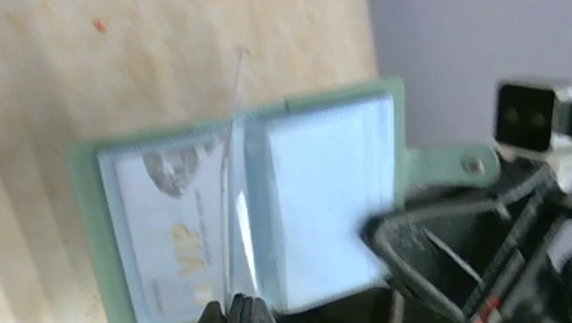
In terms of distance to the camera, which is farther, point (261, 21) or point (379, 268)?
point (261, 21)

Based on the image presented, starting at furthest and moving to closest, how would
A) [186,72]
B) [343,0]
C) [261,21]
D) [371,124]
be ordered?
1. [343,0]
2. [261,21]
3. [186,72]
4. [371,124]

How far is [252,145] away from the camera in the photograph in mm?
290

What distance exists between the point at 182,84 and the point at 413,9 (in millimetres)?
417

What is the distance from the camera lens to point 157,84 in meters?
0.413

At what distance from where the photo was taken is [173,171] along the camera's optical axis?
0.287m

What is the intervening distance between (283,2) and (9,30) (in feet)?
0.950

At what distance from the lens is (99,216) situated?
0.923ft

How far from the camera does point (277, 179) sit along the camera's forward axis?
0.961 ft

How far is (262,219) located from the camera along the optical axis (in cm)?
29.9

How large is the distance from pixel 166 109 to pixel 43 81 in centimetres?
9.9

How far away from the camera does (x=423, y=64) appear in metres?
0.789

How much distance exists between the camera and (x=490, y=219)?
1.172ft

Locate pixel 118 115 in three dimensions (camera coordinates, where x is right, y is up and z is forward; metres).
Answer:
(-0.100, 0.027, 0.382)

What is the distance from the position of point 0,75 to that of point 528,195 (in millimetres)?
283

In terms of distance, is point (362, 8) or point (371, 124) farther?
point (362, 8)

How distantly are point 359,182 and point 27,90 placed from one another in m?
0.173

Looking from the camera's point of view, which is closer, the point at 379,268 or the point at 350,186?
the point at 350,186

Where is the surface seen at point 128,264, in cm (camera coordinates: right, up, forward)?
(-7.3, -4.8, 29.2)

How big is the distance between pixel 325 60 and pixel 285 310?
0.363 meters

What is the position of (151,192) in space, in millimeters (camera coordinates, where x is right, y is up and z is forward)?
(-61, -14, 286)

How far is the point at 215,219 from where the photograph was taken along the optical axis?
29.9 cm

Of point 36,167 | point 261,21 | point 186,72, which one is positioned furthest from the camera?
point 261,21
